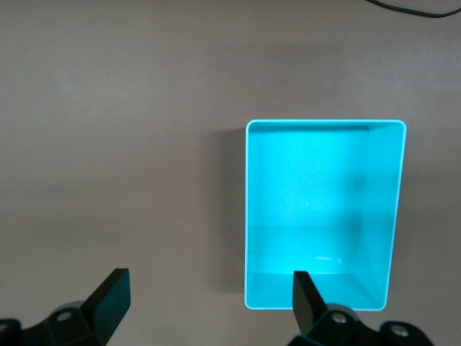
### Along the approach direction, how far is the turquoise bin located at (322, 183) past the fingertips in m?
About 0.368 metres.

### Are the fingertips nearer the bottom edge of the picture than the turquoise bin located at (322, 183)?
Yes.

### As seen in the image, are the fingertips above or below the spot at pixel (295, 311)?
Above.

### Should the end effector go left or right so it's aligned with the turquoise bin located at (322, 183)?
Right.

